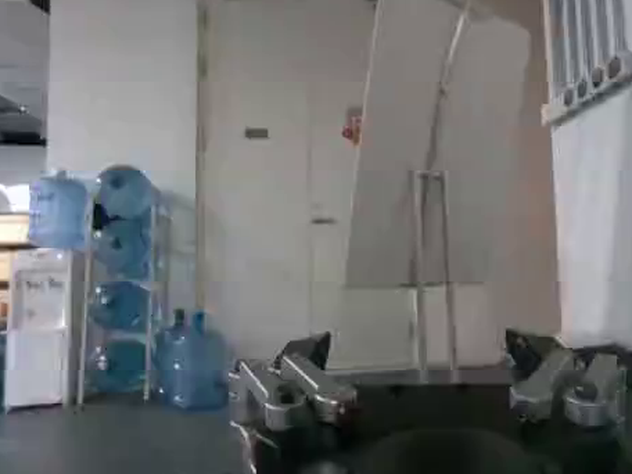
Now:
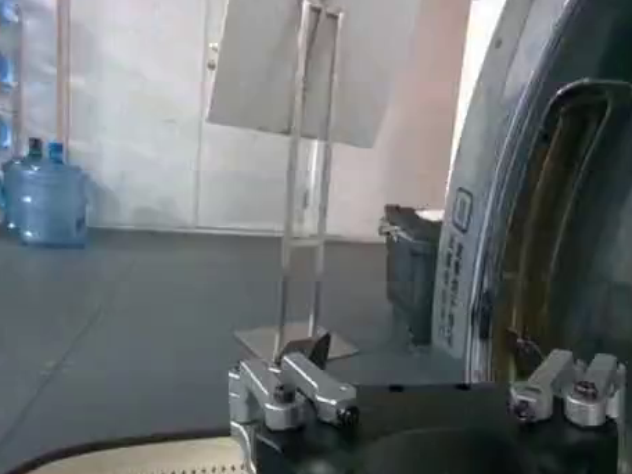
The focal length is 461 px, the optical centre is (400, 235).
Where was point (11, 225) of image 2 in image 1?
[161, 390]
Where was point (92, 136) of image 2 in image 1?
[221, 302]
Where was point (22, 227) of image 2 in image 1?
[172, 392]
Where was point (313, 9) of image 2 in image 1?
[422, 176]
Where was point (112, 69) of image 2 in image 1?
[237, 241]
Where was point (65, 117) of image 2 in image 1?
[202, 288]
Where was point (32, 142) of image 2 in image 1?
[177, 313]
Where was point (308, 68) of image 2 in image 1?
[423, 226]
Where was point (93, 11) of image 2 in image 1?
[222, 196]
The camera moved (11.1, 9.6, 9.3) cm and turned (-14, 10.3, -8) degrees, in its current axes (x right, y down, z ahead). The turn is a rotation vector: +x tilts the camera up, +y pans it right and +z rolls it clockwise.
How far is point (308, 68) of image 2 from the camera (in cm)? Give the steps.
Same point in image 1: (423, 226)
Lens distortion: small
Without the rotation = (423, 226) rotated by (14, -10.3, 8) degrees = (348, 108)
Parallax in x = 348 - 308 = 40 px
Pixels from centre = 348 - 400 = -52 px
Depth = (focal length · move right - pixels from centre · move ahead) / parallax = (461 · 11.1 - (-52) · 9.3) / 40 = (5117.1 - (-483.6)) / 40 = 5600.7 / 40 = 140.0 cm
